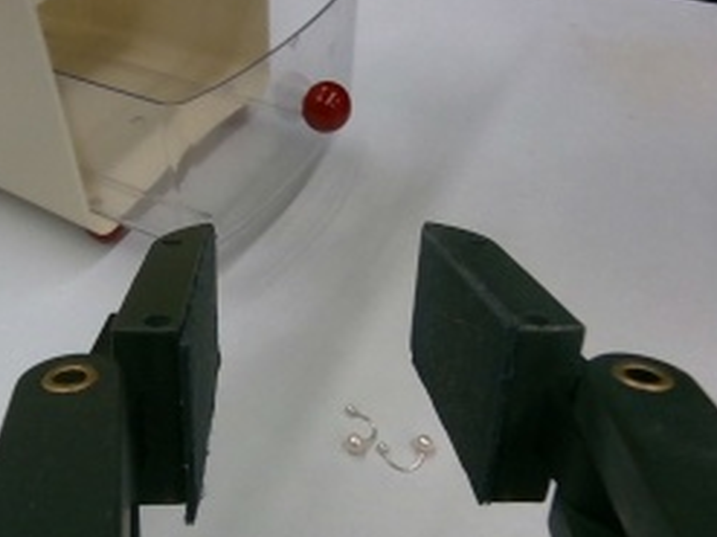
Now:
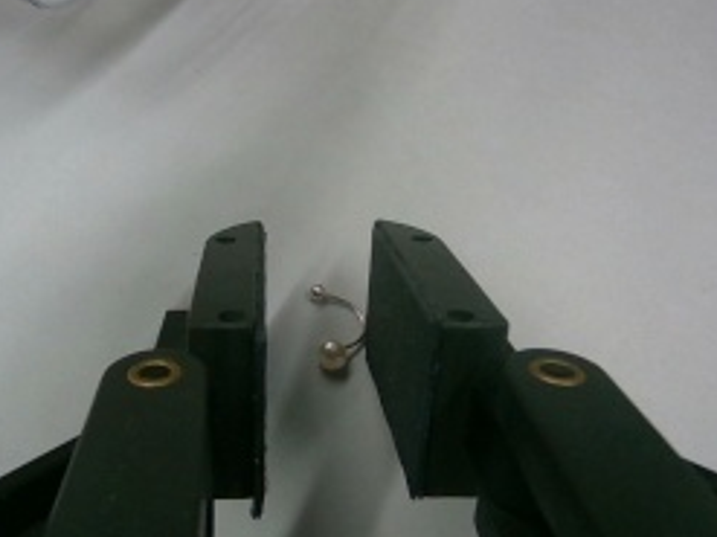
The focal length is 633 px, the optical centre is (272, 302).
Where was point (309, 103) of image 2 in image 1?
[337, 300]
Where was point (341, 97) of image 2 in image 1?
[356, 297]
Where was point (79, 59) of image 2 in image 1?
hidden
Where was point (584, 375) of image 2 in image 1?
on the gripper
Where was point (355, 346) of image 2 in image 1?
[368, 441]
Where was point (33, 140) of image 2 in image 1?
hidden
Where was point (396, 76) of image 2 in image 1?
[389, 285]
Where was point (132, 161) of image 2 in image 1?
[233, 335]
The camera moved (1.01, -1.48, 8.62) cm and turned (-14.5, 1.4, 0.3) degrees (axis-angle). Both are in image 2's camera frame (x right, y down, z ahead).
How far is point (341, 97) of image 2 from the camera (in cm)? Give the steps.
In image 1: (356, 297)
Lens distortion: small
Without the rotation = (356, 297) rotated by (14.5, -1.4, -0.3) degrees = (342, 133)
Disparity in y = 133 − 97 = 36 px
Pixels from centre = 133 − 302 = -169 px
Depth = (focal length × move down − pixels from centre × move ahead) ÷ disparity = (633 × (-1.48) − (-169) × 8.62) ÷ 36 = (-936.84 − (-1456.78)) ÷ 36 = 519.94 ÷ 36 = 14.4 cm
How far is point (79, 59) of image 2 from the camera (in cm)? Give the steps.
In image 1: hidden, so can't triangulate
Depth by eye ≈ 14.5 cm
